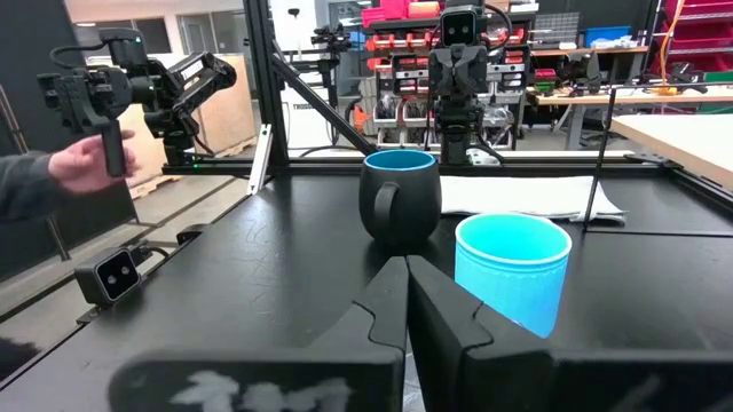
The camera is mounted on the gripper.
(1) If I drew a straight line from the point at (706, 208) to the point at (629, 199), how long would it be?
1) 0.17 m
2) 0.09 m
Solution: 2)
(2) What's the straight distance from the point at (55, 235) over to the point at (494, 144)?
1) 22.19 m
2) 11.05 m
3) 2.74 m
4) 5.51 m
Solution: 3)
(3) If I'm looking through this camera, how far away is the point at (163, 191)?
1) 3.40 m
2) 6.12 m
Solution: 1)
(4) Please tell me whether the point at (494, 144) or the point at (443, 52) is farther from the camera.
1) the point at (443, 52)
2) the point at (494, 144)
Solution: 2)
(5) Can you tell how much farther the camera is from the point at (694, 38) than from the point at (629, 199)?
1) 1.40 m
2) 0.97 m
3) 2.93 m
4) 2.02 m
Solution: 3)
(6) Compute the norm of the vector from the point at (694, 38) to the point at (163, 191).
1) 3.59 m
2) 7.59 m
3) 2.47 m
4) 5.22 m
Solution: 4)
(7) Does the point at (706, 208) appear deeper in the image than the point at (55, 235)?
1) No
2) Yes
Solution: 1)
